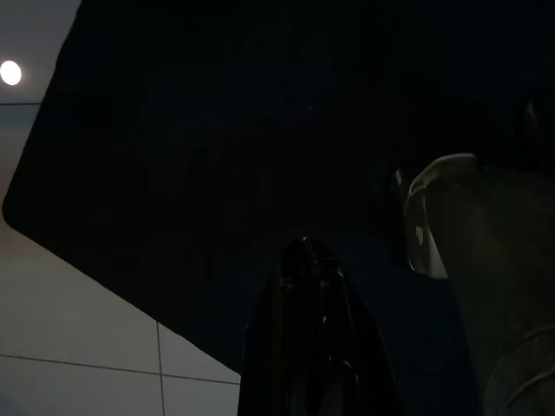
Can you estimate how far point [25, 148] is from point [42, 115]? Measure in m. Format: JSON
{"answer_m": 0.078}
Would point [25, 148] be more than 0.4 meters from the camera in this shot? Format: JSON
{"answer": true}
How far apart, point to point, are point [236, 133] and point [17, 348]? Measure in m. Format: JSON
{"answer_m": 0.734}
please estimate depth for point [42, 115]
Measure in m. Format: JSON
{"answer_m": 0.676}
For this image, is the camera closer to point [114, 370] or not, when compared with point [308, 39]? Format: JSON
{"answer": false}
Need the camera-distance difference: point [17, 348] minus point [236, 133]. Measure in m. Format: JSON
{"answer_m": 0.203}
